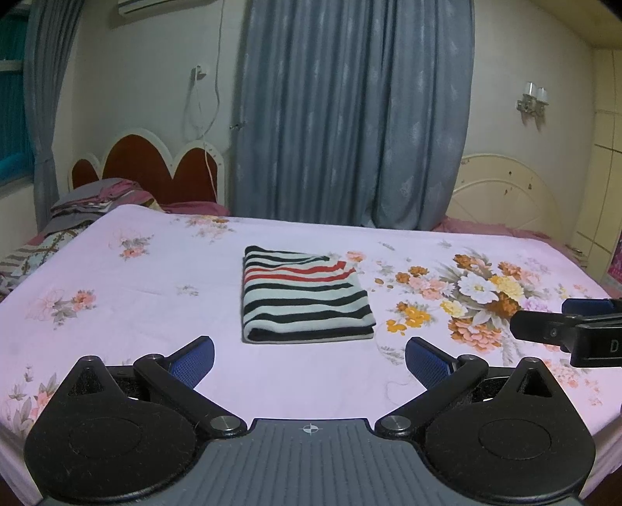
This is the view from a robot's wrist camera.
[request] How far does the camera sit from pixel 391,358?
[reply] ~0.4 m
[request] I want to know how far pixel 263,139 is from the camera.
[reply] ~1.8 m
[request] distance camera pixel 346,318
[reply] ~0.5 m
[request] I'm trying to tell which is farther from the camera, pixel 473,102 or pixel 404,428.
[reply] pixel 473,102
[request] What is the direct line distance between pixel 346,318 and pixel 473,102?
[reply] ~2.1 m
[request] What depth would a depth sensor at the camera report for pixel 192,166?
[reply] ~1.9 m
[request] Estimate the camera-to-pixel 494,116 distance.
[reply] ~1.8 m
